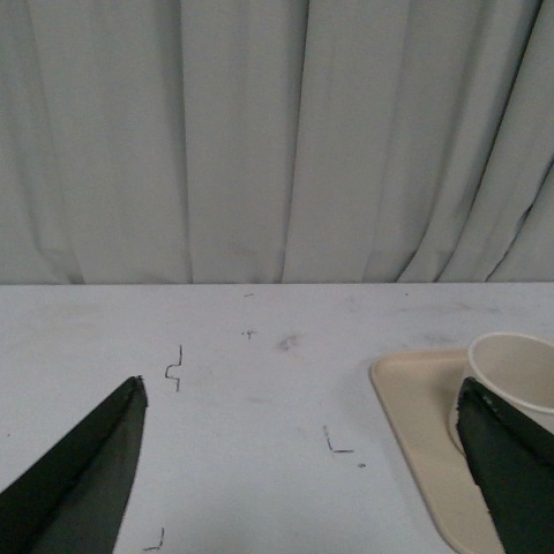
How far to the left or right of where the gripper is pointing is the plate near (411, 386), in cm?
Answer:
The side offset from the fingertips to the plate near (411, 386) works out to 15.3 cm right.
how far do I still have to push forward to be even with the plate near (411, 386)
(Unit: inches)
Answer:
Moving straight along its axis, the tool tip reaches the level of the plate near (411, 386) after 10.6 in.
